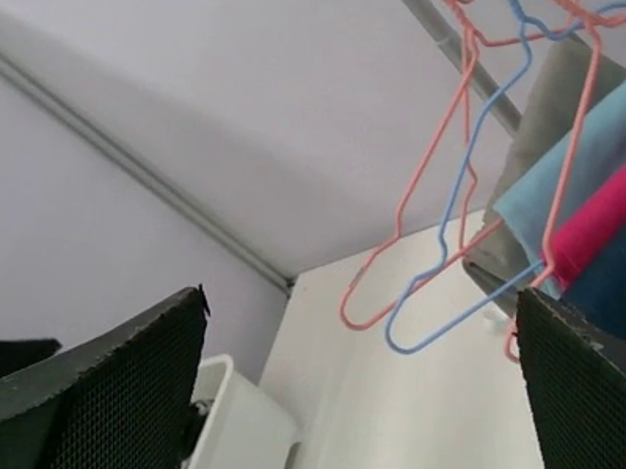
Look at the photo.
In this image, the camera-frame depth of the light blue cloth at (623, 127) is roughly 460mm.
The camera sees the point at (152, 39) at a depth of 899mm.
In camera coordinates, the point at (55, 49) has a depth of 970mm.
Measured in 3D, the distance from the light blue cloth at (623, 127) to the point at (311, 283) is 782mm.
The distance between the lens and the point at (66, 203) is 1033mm.
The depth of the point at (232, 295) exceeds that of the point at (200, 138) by 174mm.
